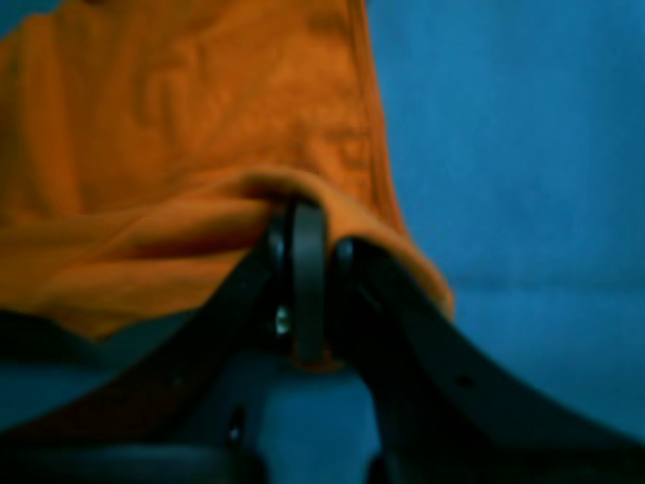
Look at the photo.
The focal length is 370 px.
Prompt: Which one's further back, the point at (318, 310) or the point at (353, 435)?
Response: The point at (353, 435)

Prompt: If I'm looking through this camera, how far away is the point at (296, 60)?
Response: 23.2 centimetres

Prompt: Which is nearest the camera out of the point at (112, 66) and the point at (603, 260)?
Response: The point at (603, 260)

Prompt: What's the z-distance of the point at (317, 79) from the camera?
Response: 22.4 centimetres

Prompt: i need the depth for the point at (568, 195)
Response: 17.4 centimetres

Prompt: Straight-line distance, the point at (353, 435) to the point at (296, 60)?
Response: 21.8 centimetres

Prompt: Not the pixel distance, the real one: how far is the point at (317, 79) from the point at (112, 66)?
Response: 16.7 centimetres

